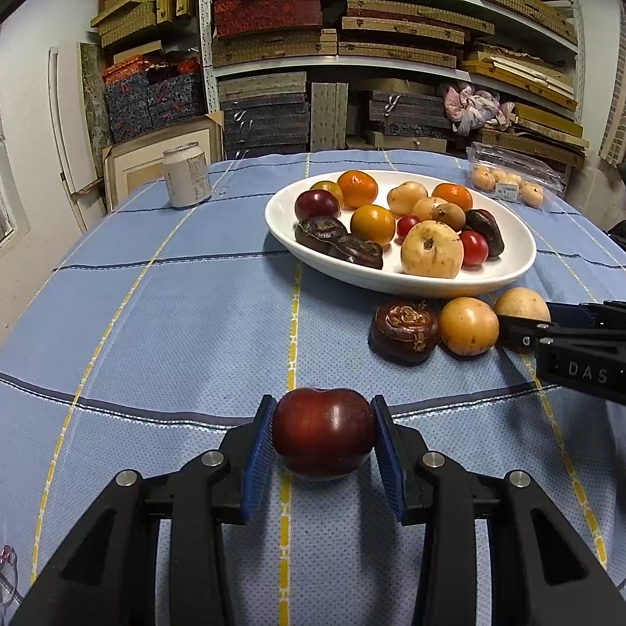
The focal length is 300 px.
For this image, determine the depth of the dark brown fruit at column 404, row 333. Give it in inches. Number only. 6.4
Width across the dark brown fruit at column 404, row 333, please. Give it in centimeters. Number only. 4.2
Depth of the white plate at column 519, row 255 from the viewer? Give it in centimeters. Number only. 21.5
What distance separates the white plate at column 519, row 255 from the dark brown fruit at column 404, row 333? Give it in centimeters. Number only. 15.4
